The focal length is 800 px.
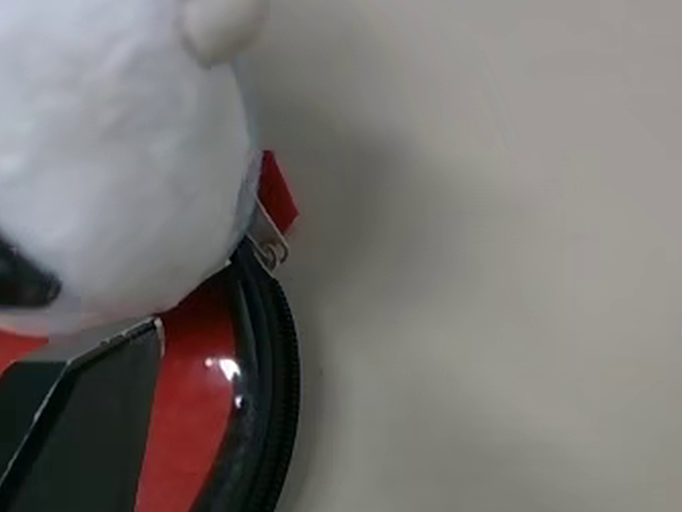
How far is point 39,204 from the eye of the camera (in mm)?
143

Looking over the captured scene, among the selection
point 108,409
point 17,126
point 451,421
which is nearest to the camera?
point 108,409

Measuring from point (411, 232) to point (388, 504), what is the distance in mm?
72

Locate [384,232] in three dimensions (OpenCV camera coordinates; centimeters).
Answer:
(1.2, -0.6, 21.3)

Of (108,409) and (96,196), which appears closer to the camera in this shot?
(108,409)

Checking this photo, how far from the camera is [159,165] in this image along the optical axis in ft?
0.498

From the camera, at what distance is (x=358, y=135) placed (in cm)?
23.0

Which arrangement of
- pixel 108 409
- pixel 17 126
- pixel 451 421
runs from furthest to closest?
pixel 451 421, pixel 17 126, pixel 108 409

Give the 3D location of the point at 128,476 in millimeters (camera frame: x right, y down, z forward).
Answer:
(-24, 25, 89)

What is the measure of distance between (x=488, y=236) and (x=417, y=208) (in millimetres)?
21

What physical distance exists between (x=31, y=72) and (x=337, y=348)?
95mm

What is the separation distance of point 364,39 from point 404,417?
125mm

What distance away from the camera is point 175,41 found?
151 millimetres

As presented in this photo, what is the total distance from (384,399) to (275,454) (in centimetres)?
2.9

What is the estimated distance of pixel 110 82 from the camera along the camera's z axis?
14.4cm

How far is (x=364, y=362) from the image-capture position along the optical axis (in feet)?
0.637

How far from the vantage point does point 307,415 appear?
0.617 feet

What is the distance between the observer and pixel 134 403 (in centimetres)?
9.3

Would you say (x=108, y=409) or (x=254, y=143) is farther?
(x=254, y=143)

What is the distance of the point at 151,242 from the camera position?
0.505 ft

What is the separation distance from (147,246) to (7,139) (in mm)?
32

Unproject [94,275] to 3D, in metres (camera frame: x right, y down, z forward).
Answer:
(-0.046, 0.004, 0.149)

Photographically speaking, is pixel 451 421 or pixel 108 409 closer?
pixel 108 409
